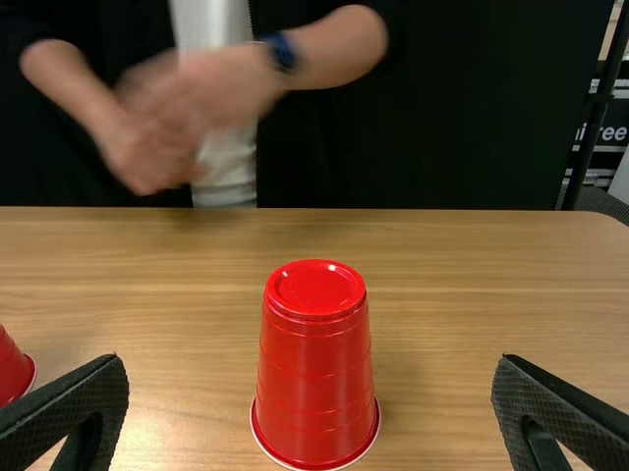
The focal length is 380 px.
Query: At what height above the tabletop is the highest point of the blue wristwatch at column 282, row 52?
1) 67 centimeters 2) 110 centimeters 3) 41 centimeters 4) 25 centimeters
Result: 4) 25 centimeters
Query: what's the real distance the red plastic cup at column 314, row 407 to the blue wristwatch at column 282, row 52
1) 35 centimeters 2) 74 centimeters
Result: 1) 35 centimeters
